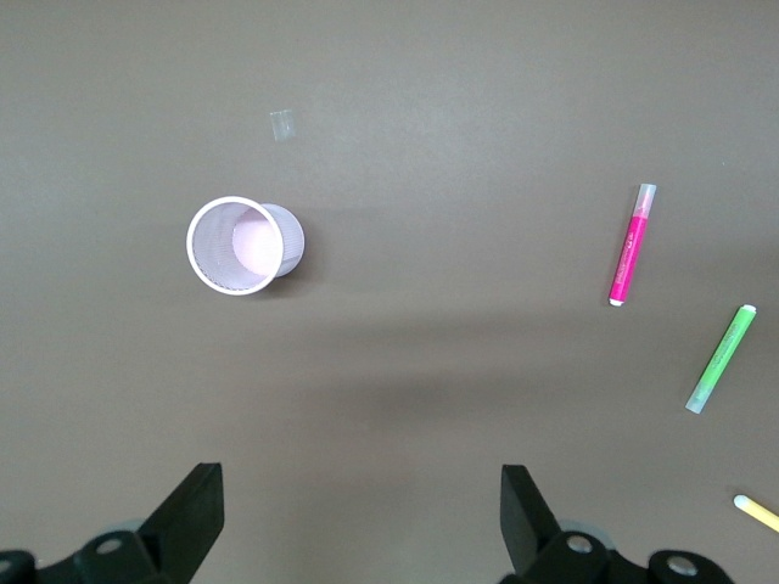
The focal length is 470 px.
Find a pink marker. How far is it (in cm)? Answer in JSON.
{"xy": [632, 245], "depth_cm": 49.5}
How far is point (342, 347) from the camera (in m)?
0.544
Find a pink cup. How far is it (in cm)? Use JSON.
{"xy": [245, 245], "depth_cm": 49.6}
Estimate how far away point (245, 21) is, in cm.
48.9
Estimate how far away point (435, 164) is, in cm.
50.3
